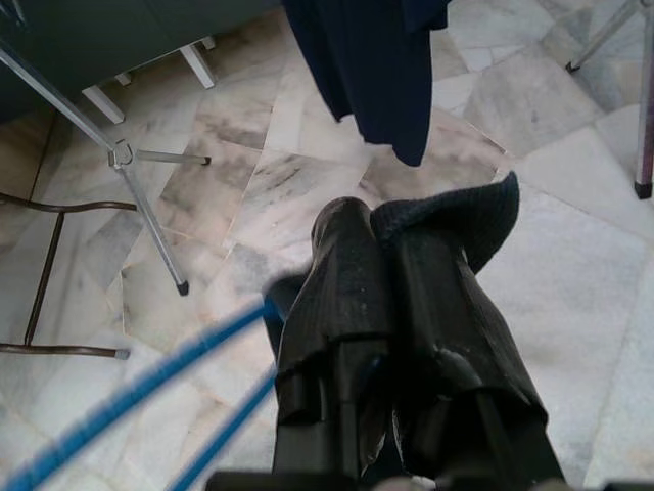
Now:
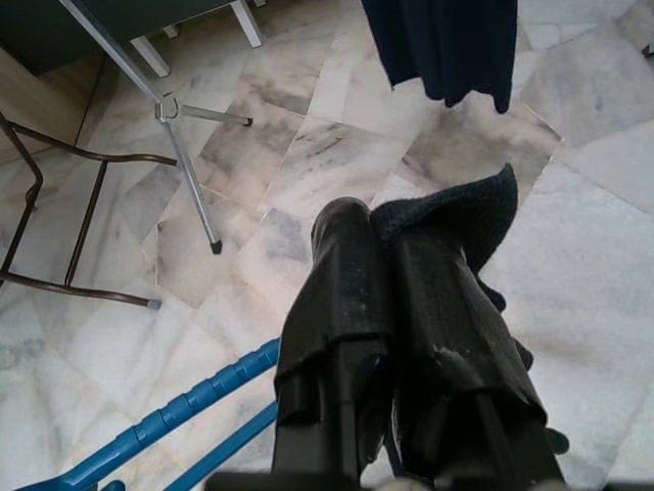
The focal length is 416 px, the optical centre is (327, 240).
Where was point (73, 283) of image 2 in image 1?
[33, 342]
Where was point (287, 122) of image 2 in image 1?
[245, 158]
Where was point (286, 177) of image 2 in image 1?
[248, 212]
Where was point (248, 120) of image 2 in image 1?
[206, 159]
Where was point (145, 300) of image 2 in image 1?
[113, 350]
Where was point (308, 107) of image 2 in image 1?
[264, 142]
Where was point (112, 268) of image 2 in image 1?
[76, 321]
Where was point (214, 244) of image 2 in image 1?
[180, 286]
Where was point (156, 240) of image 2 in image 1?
[121, 288]
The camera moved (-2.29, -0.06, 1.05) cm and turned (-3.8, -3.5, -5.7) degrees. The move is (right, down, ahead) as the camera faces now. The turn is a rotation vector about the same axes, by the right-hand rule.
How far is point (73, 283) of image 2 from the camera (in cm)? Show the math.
In image 1: (33, 342)
Lens distortion: small
Corrected for the turn = (33, 342) rotated by (3.8, 3.5, 5.7) degrees = (66, 283)
Parallax in x = 66 - 73 = -7 px, too small to triangulate
Depth by eye ≈ 119.3 cm
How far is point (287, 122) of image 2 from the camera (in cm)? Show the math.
In image 1: (245, 158)
Lens distortion: small
Corrected for the turn = (245, 158) rotated by (3.8, 3.5, 5.7) degrees = (280, 123)
Parallax in x = 280 - 287 = -7 px, too small to triangulate
Depth by eye ≈ 121.2 cm
